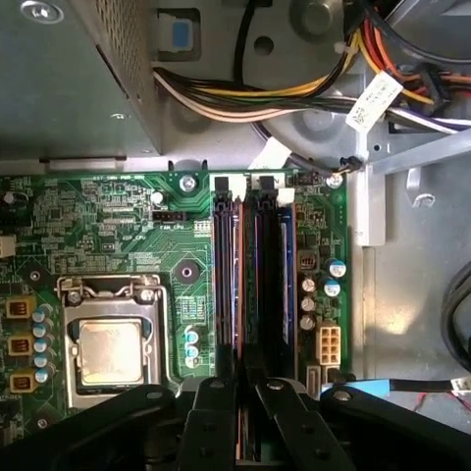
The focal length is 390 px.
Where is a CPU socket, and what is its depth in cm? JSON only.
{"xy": [114, 314], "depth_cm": 18.8}
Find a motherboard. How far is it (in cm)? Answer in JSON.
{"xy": [51, 293], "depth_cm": 19.0}
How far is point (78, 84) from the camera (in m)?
0.094
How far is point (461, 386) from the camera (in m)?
0.177
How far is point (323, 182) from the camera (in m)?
0.192
